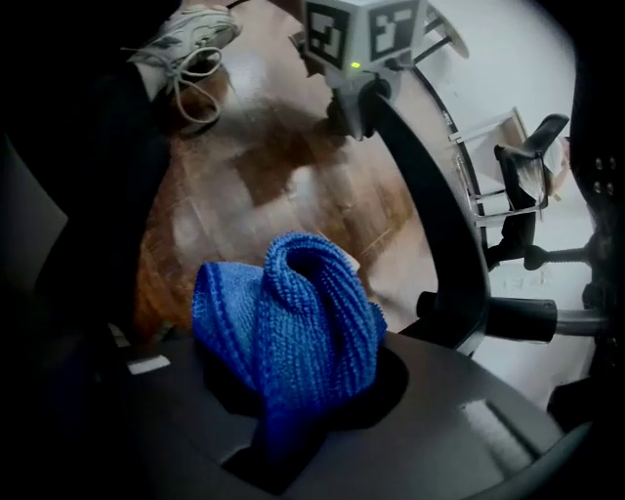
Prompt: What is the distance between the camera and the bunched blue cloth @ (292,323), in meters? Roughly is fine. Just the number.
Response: 0.07

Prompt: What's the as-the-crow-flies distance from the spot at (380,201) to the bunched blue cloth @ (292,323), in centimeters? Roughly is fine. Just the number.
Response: 26

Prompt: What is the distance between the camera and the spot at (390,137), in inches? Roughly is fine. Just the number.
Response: 5

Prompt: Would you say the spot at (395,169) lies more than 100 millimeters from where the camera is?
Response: yes

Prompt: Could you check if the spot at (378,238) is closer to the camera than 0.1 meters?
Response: no

